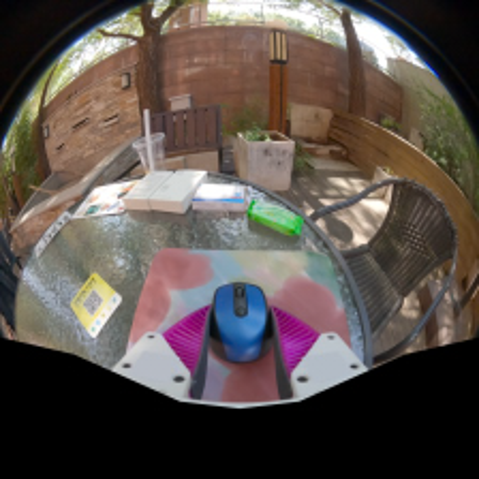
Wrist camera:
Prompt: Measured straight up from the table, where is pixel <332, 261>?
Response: 0.0 centimeters.

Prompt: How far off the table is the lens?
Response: 20.2 centimeters.

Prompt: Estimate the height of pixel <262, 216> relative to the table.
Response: 1.5 centimeters.

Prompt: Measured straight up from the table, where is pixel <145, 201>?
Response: 1.9 centimeters.

